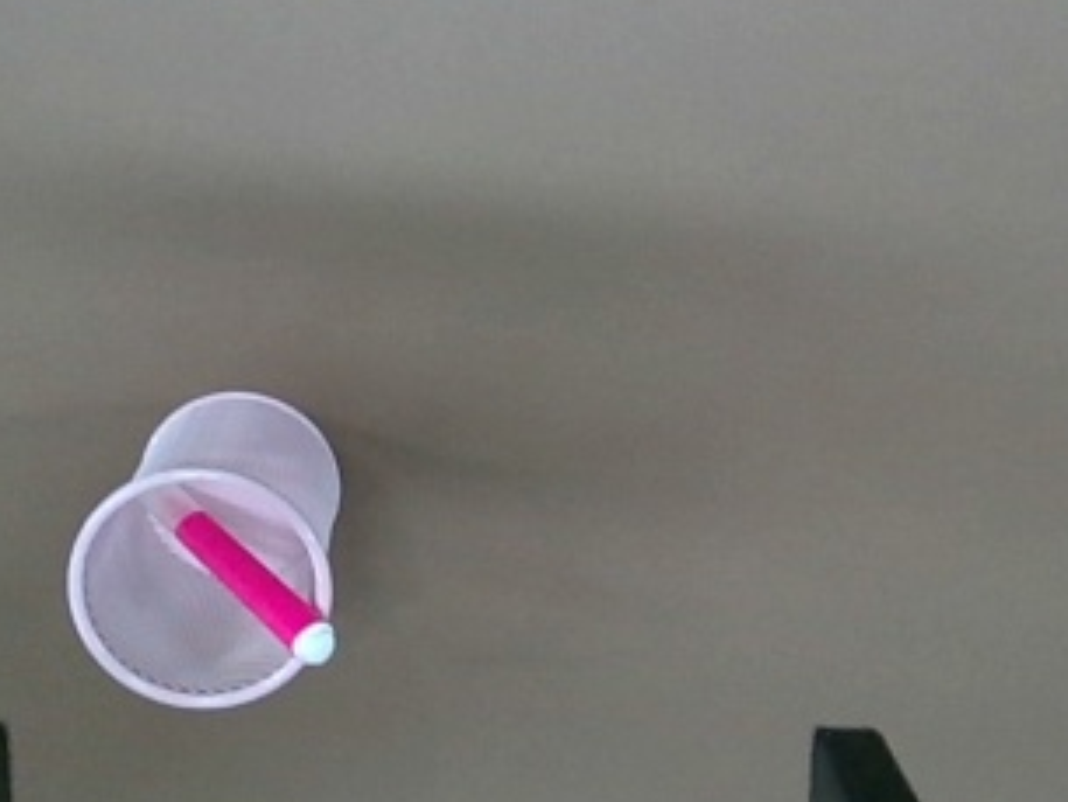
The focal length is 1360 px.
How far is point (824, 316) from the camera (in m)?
0.556
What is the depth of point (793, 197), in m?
0.545
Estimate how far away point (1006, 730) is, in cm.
60.0
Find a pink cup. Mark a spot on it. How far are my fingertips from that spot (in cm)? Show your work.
Where the fingertips would meet: pixel (415, 759), depth ≈ 16.4 cm
Pink cup: pixel (141, 632), depth ≈ 49.8 cm
Forward = object depth − fingertip depth = 49.8 − 16.4 = 33.4 cm
Right of the fingertips ≈ -12.2 cm
Down from the fingertips ≈ 8.0 cm
Distance = √(forward² + right² + down²) = √(33.4² + (-12.2)² + 8.0²) = 36.4 cm
